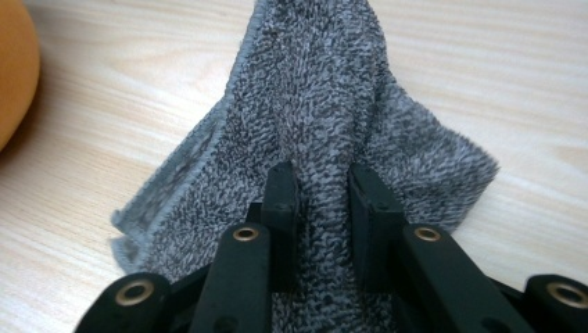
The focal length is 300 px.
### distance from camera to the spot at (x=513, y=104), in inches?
Estimated at 5.9 in.

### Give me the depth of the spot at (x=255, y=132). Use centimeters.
Around 12.2 cm.

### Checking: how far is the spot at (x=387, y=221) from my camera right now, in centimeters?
Roughly 7.2 cm.

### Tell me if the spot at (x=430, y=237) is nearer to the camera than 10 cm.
yes

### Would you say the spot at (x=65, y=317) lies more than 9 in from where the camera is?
no

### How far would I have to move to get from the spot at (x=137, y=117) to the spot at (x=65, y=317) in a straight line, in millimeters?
Estimated: 98 mm.

